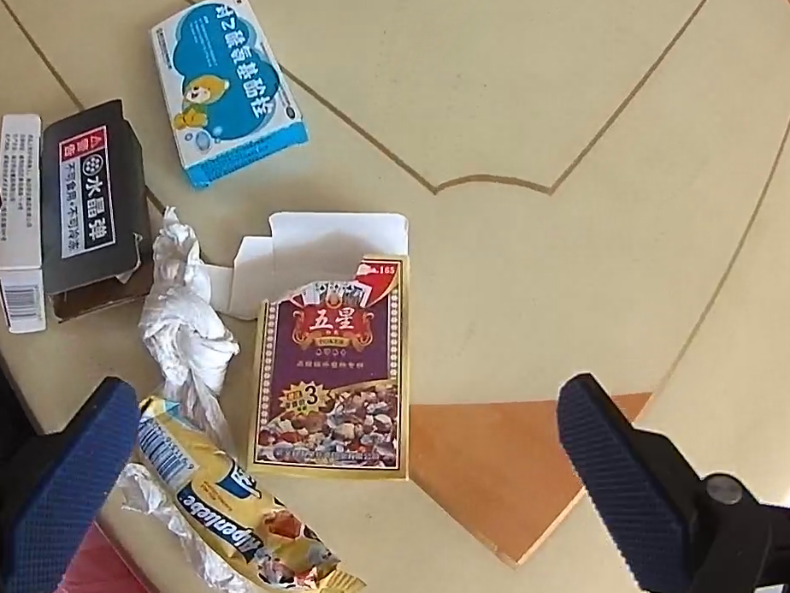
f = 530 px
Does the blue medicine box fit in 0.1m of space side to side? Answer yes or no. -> yes
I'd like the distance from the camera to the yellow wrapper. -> About 0.161m from the camera.
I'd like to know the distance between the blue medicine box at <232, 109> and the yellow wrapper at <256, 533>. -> Roughly 0.188m in a straight line.
